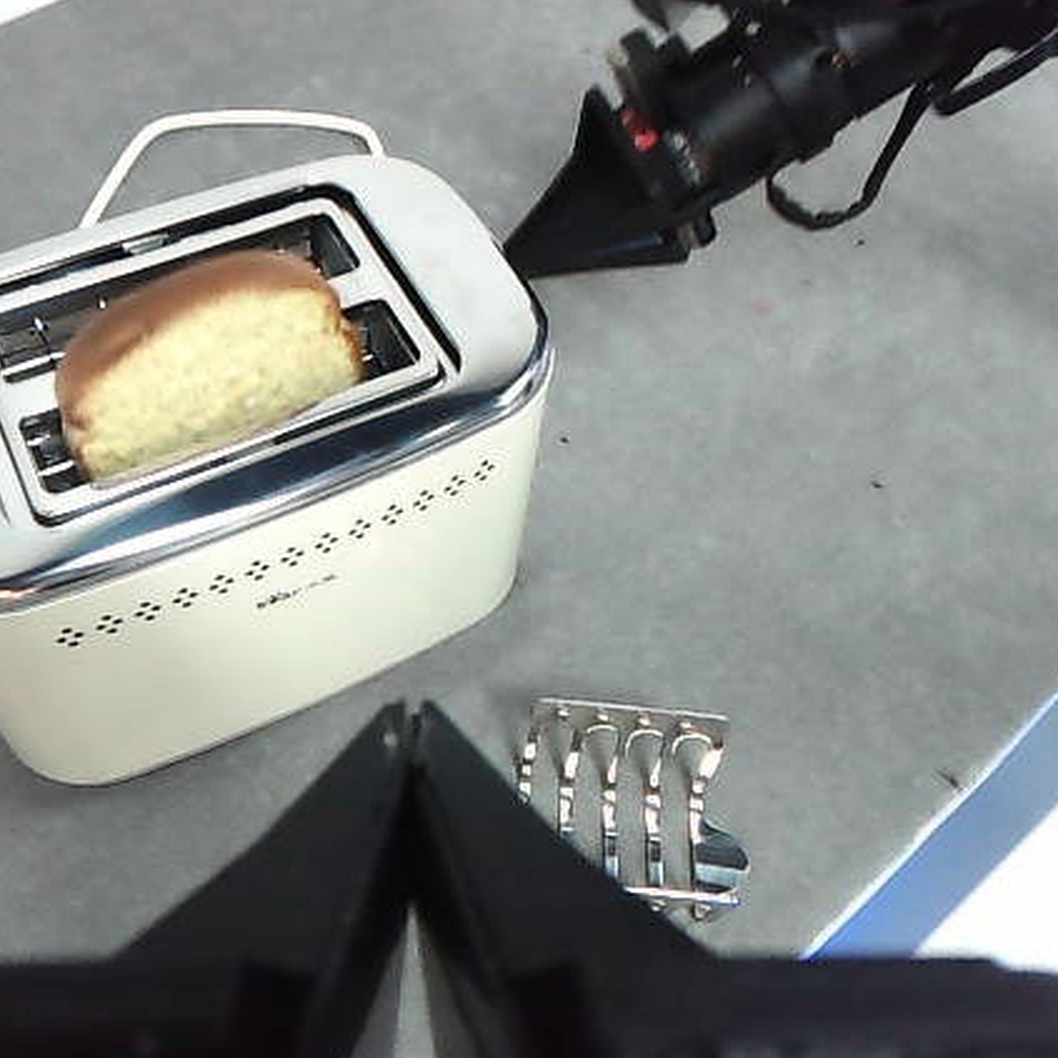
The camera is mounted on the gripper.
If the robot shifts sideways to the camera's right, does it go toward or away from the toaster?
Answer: Away from
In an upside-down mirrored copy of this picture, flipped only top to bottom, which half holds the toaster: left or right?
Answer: Left
